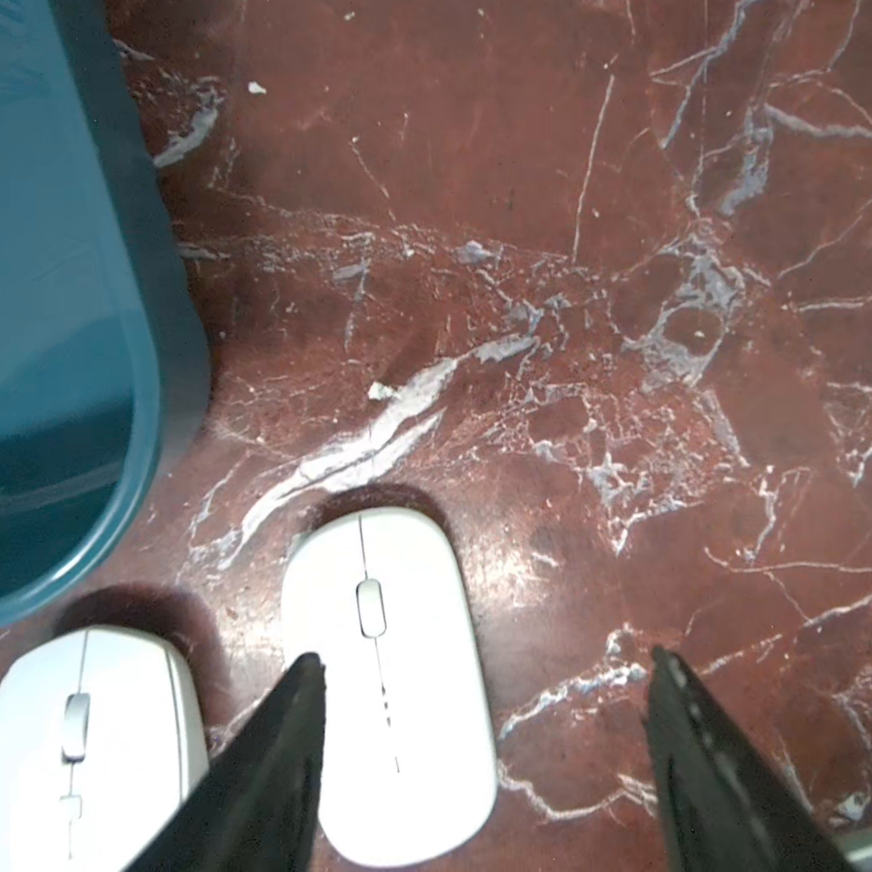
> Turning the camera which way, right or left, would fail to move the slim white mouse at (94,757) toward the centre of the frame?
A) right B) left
A)
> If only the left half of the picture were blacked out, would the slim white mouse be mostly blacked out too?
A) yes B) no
A)
